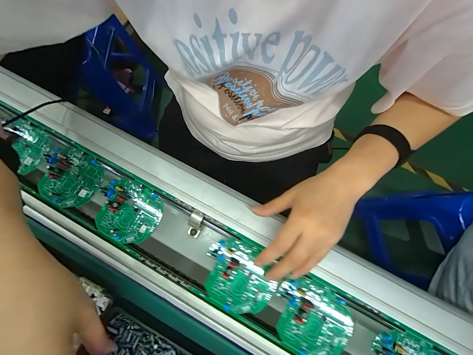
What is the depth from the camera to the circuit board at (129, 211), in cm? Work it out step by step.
Opposite edges: (102, 189), (158, 224)
Real size across the view: about 9.4 cm
Apparent size = sqrt((158 - 102)^2 + (224 - 189)^2) = 66 px
Focal length: about 200 px
Depth = focal length * real size / apparent size = 200 * 9.4 / 66 = 28.5 cm
